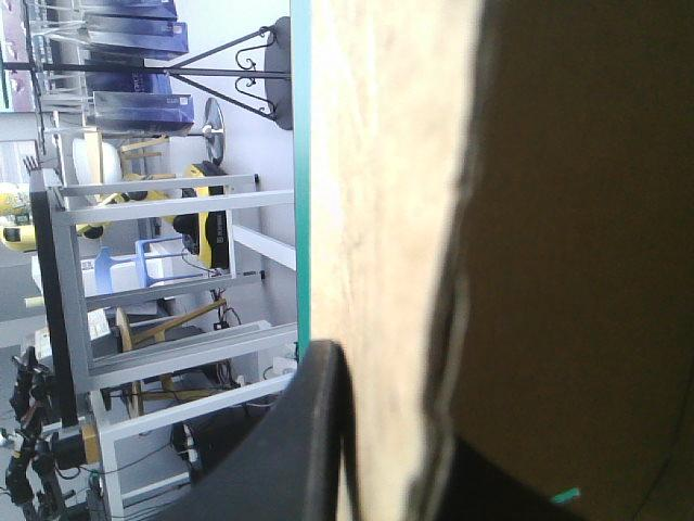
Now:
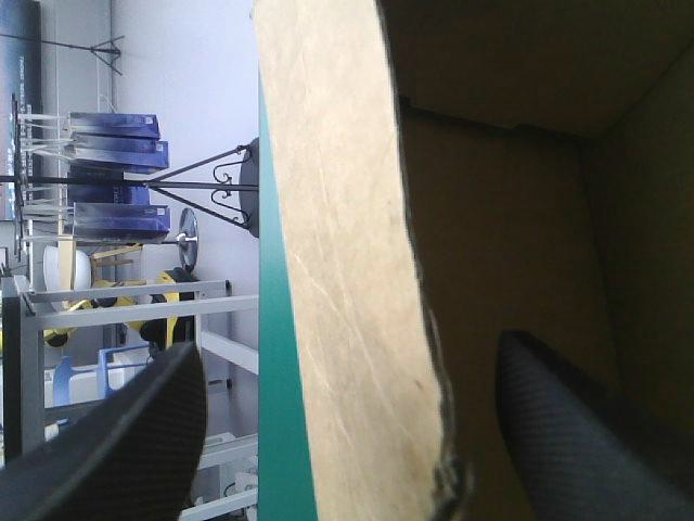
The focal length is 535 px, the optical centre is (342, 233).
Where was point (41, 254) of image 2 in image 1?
[70, 147]
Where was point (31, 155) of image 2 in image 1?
[49, 41]
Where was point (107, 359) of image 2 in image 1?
[145, 250]
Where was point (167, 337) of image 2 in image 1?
[200, 231]
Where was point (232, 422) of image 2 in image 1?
[268, 311]
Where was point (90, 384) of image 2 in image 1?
[130, 273]
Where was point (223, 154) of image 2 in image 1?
[246, 37]
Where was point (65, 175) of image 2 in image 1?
[83, 62]
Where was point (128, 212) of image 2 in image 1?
[149, 101]
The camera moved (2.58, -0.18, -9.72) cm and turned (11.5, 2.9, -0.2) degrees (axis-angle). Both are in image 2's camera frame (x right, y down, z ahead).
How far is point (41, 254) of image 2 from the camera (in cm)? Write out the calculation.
Same point in image 1: (70, 147)
Lens distortion: small
Corrected for the turn = (70, 147) rotated by (-11.5, -2.9, 0.2) degrees = (39, 253)
Disparity in x = 39 - 41 = -2 px, too small to triangulate
Depth ≈ 437.4 cm
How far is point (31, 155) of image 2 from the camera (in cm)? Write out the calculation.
Same point in image 1: (49, 41)
Lens distortion: small
Corrected for the turn = (49, 41) rotated by (-11.5, -2.9, 0.2) degrees = (29, 151)
Disparity in y = 151 - 155 = -4 px, too small to triangulate
Depth ≈ 253.9 cm
